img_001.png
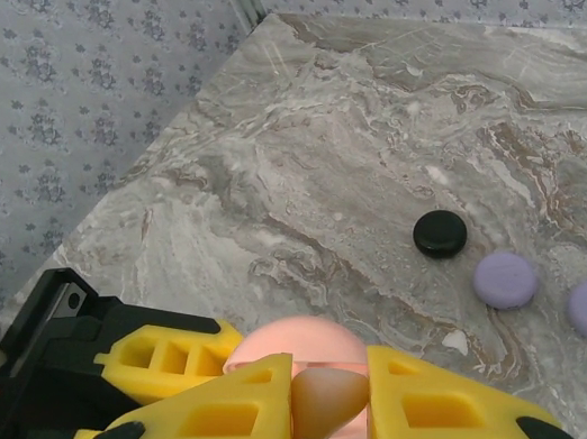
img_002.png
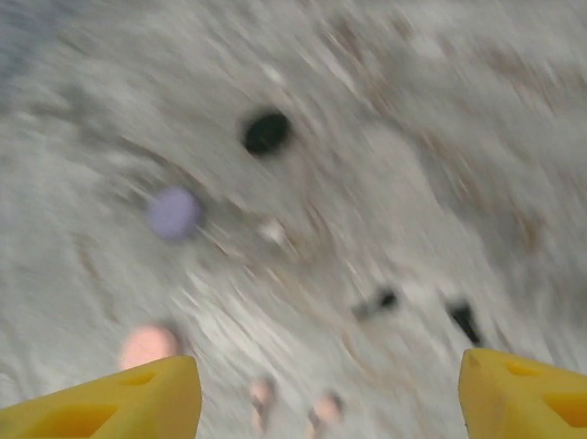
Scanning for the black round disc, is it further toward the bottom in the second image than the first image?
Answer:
No.
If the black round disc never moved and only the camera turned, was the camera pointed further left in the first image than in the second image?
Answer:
Yes.
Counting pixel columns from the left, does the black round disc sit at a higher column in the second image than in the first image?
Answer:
No.
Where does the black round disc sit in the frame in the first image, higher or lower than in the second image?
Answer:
Lower.
